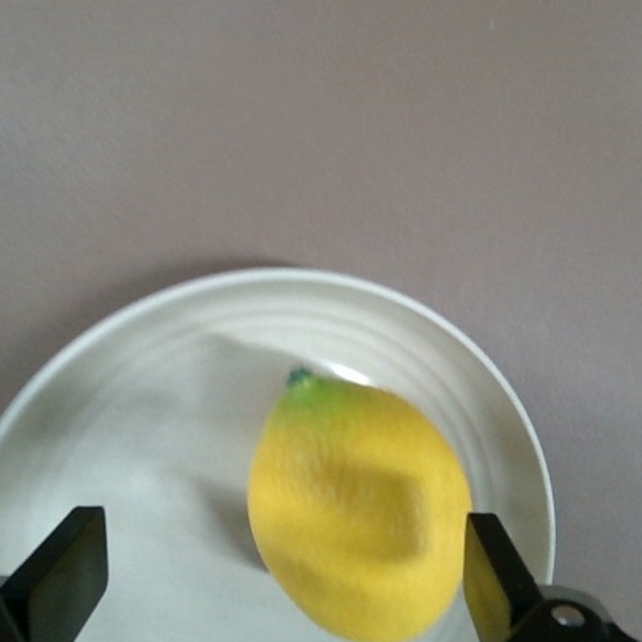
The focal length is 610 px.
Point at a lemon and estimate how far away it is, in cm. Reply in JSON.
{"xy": [358, 509], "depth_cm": 16.8}
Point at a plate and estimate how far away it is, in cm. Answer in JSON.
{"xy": [102, 430], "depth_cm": 19.6}
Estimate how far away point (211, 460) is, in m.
0.208
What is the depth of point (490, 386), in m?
0.215
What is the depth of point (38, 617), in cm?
11.7
